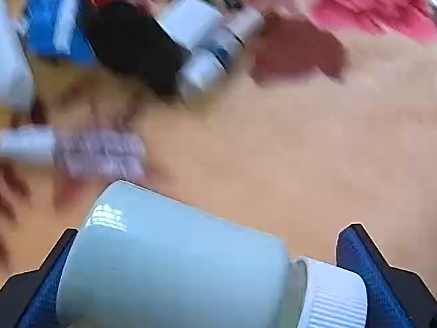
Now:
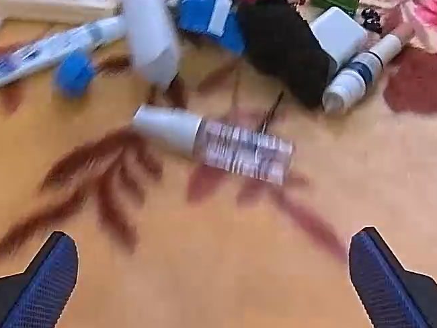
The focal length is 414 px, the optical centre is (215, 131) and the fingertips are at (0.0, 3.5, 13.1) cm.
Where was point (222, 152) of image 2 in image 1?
[80, 160]
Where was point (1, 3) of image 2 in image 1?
out of view
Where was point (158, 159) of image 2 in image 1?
[24, 179]
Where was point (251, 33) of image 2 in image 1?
[97, 41]
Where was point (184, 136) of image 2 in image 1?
[44, 152]
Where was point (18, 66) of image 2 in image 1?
out of view
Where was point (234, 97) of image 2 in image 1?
[92, 105]
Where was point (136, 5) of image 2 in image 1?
out of view
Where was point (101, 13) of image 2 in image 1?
out of view
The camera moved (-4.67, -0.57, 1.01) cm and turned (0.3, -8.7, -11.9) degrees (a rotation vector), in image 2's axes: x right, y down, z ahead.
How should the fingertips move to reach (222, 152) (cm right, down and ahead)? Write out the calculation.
In image 1: (80, 160)
Lens distortion: small
Without the rotation = (80, 160) rotated by (-0.3, 8.7, 11.9) degrees = (143, 140)
Parallax in x = 143 - 222 = -79 px
Pixels from centre = 143 - 215 = -72 px
Depth = (focal length · move right - pixels from centre · move ahead) / parallax = (414 · (-4.67) - (-72) · 1.01) / (-79) = (-1933.38 - (-72.72)) / (-79) = -1860.66 / (-79) = 23.6 cm
Right of the camera = (x - centre x) · depth / focal length = (222 - 215) · 23.6 / 414 = 0.4 cm
Down from the camera = (y - centre y) · depth / focal length = (152 - 131) · 23.6 / 414 = 1.2 cm
Offset = (right, down, depth) - fingertips = (0.4, 1.2, 23.6) - (0.0, 3.5, 13.1) = (0.4, -2.3, 10.5) cm
If I closed now, would that point be between the fingertips? no
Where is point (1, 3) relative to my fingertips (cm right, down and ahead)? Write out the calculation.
In image 1: out of view, so can't triangulate
Estimated depth ≈ 26.4 cm
Right of the camera ≈ -15.7 cm
Down from the camera ≈ -9.4 cm
Offset = (right, down, depth) - fingertips = (-15.7, -9.4, 26.4) - (0.0, 3.5, 13.1) = (-15.7, -12.9, 13.3) cm
If I closed now, would that point be between the fingertips? no
